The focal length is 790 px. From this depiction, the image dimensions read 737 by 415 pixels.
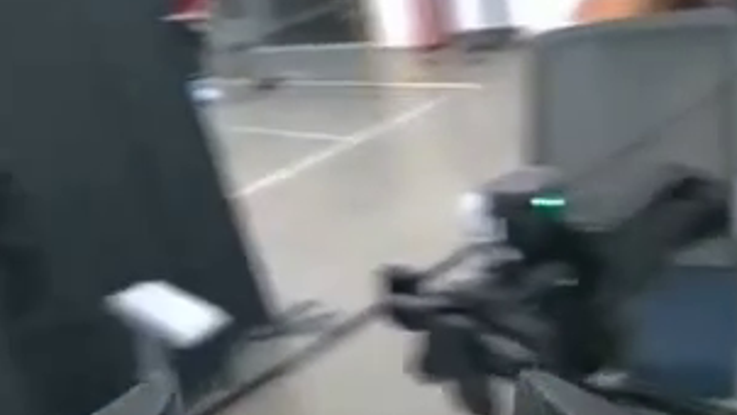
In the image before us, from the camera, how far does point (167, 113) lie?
2462 millimetres

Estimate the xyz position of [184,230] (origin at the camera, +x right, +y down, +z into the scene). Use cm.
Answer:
(-60.0, 7.6, 252.0)

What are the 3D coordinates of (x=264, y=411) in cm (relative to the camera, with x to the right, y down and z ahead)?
(-33.2, 64.9, 246.1)

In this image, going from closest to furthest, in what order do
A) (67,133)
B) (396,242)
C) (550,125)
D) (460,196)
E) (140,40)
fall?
(550,125) < (67,133) < (140,40) < (396,242) < (460,196)

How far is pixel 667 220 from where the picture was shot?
881 millimetres

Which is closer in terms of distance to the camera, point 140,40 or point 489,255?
point 489,255

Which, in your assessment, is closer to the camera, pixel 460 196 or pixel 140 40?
pixel 140 40

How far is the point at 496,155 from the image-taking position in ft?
14.01

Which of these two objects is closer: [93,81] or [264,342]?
[93,81]

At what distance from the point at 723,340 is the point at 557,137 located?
56.8cm

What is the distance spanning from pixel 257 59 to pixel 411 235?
11.655 ft

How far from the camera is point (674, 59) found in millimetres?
1776

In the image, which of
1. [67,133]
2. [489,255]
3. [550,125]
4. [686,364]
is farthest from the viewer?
[67,133]

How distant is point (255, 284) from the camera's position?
2.79 metres

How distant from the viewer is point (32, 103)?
2.07m

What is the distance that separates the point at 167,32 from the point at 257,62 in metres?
4.22

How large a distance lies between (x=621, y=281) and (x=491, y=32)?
18.176 feet

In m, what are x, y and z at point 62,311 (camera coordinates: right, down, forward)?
(-0.642, 0.216, 1.587)

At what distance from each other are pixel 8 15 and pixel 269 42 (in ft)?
15.23

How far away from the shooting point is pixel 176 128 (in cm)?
249.1

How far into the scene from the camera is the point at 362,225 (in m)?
3.73

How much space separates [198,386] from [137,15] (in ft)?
3.98

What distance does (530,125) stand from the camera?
192.8cm
